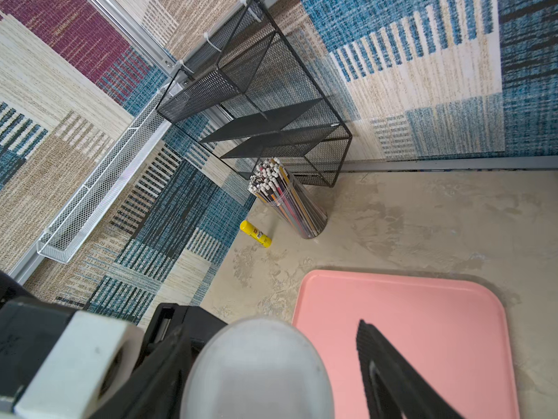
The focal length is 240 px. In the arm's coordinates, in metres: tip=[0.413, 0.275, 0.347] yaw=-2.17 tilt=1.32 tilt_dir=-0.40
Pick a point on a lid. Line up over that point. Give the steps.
Lid: at (256, 373)
Going straight down, the gripper lands at: (276, 341)
Offset right in the picture: about -0.008 m
Offset up in the picture: about -0.009 m
Picture right, in the arm's axes = (cos(yaw), sin(yaw)) = (cos(-2.17), sin(-2.17)) = (-0.564, -0.826)
Picture up, in the arm's axes = (-sin(yaw), cos(yaw)) = (0.826, -0.564)
Move = offset right * picture right + offset up * picture up = -0.008 * (-0.564, -0.826) + (-0.009) * (0.826, -0.564) = (-0.003, 0.012) m
Goal = tip + move = (0.413, 0.275) + (-0.003, 0.012) = (0.410, 0.287) m
Length of the move = sqrt((-0.003)^2 + 0.012^2) = 0.012 m
Already lined up (within 0.02 m)? 0.012 < 0.02, so yes
